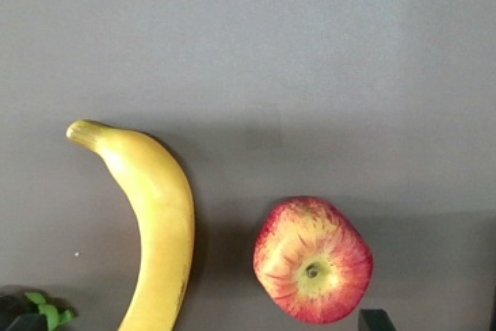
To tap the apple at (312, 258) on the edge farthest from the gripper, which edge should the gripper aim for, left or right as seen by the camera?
right
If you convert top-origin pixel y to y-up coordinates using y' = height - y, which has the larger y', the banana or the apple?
the banana
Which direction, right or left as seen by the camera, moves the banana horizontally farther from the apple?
left
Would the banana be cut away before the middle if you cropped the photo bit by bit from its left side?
yes
